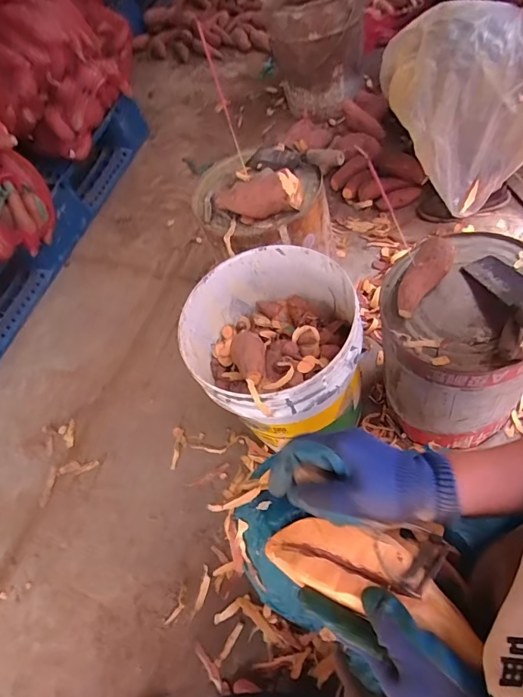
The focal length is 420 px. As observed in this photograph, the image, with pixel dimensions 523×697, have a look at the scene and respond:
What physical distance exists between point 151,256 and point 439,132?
822 millimetres

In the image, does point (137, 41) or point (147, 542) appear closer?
point (147, 542)

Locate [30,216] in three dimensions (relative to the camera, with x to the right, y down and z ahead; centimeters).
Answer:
(-57.6, -31.9, 122.9)

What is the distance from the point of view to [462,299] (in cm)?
62.5

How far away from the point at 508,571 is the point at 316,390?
1.171 feet

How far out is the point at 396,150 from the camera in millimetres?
1198

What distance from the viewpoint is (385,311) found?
0.642 metres

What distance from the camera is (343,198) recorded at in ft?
3.898

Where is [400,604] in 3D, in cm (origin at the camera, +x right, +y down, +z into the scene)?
(10.2, 18.9, 27.5)

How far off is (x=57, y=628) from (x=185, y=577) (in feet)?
0.894

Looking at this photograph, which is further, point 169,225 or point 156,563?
point 169,225

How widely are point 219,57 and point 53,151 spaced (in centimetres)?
70.2

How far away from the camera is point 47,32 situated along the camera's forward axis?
1273 mm

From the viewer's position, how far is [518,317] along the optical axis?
0.549m

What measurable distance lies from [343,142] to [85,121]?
0.740 m

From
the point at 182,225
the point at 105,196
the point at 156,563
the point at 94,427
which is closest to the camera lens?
the point at 156,563

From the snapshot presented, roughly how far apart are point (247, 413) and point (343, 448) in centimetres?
34.6

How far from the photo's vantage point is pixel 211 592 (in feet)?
2.570

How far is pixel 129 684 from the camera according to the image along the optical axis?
2.451 ft

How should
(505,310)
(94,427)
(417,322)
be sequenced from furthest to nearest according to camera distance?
(94,427) → (417,322) → (505,310)

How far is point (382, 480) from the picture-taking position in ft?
0.991

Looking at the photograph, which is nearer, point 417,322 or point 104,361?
point 417,322

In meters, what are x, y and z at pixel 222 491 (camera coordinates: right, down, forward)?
(-0.080, 0.315, 0.888)
